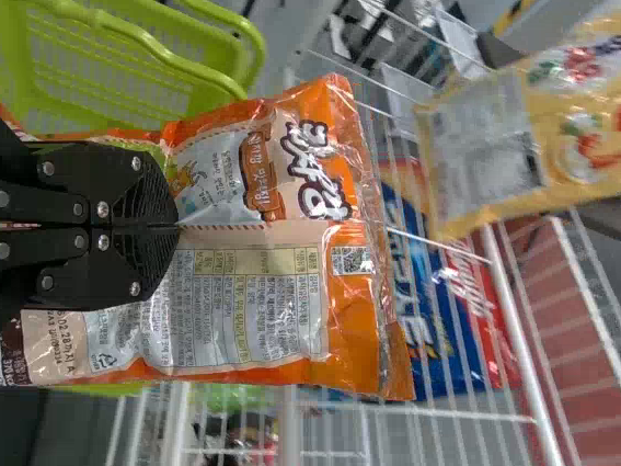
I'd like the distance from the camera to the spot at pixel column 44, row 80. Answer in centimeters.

47.6 cm

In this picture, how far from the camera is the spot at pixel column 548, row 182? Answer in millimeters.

377 mm

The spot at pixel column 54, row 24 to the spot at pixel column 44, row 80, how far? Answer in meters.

0.090 m

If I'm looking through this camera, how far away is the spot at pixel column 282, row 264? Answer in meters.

0.174 m

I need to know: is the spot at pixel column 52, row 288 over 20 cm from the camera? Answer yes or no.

no

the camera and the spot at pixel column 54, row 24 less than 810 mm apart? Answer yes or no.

yes

